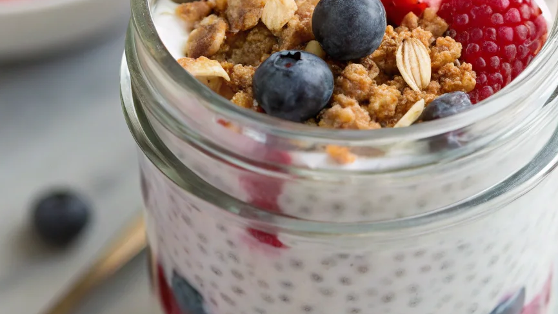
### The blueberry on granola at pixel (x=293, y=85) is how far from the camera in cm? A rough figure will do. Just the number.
30

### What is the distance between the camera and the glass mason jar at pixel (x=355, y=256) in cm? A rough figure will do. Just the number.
30

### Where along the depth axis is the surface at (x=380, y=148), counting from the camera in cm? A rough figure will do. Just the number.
29

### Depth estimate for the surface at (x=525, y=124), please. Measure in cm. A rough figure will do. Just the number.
31

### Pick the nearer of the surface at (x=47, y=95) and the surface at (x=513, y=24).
surface at (x=513, y=24)

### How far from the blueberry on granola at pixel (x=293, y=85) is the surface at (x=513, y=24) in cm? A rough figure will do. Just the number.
4

